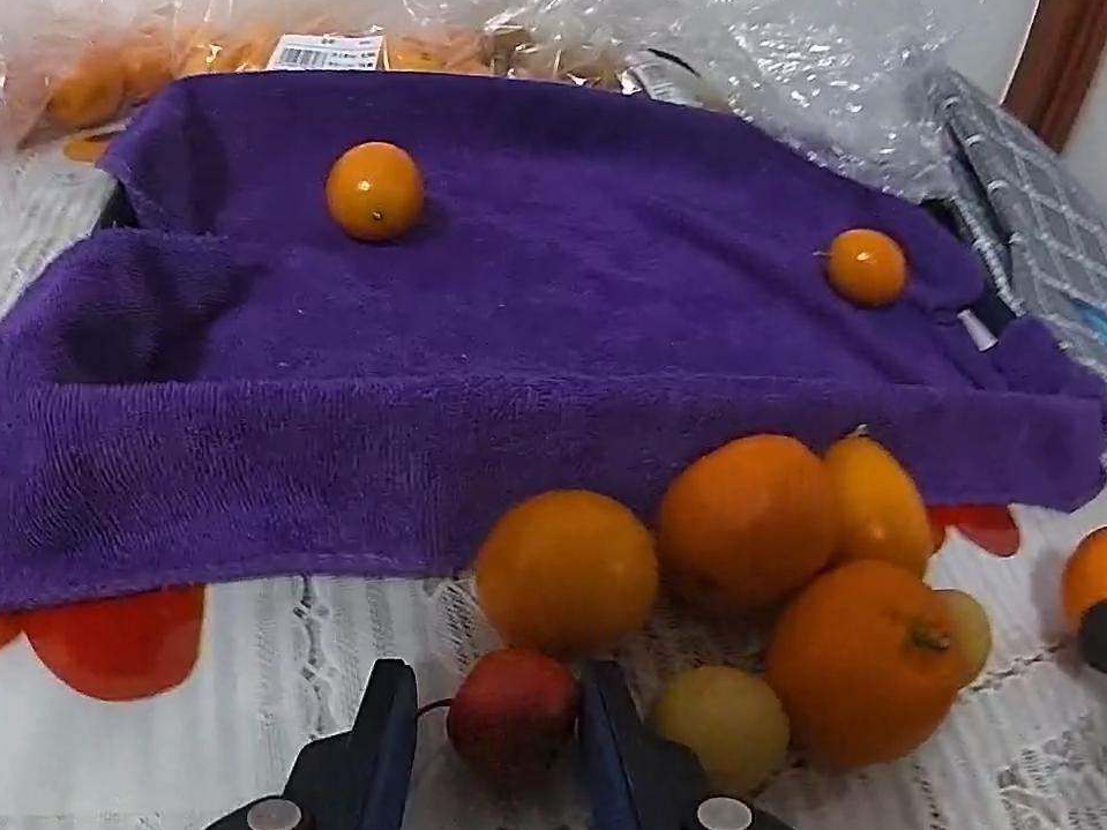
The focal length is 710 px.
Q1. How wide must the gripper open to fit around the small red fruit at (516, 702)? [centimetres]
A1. ~2.0 centimetres

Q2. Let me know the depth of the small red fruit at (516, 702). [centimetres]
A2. ~11.1 centimetres

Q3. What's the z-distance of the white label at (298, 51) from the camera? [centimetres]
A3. ~29.5 centimetres

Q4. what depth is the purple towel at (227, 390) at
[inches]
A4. ~4.8 inches

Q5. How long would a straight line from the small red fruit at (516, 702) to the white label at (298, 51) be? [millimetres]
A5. ~333 millimetres

